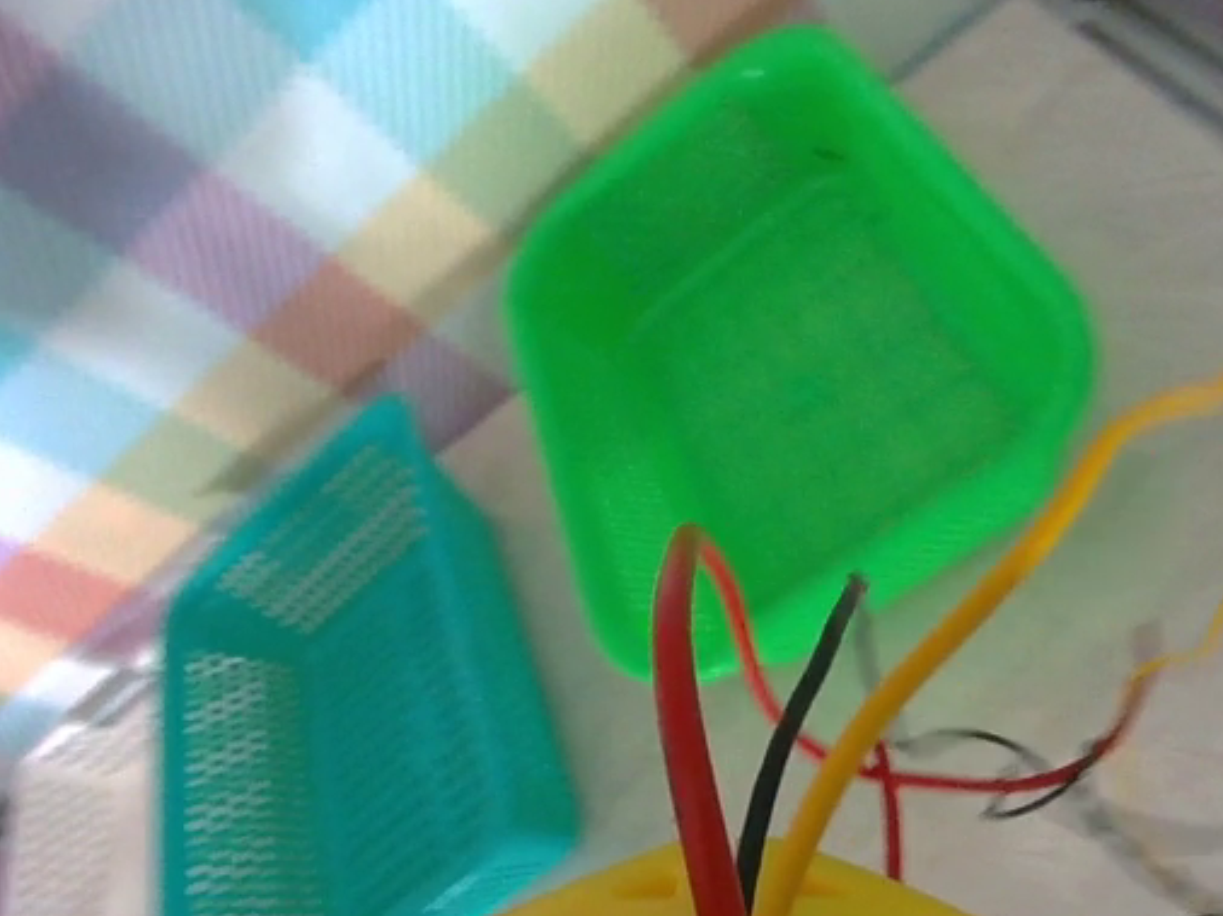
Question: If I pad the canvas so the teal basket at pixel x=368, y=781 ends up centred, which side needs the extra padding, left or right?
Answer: Left

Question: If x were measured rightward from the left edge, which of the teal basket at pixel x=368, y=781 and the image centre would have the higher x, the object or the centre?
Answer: The centre

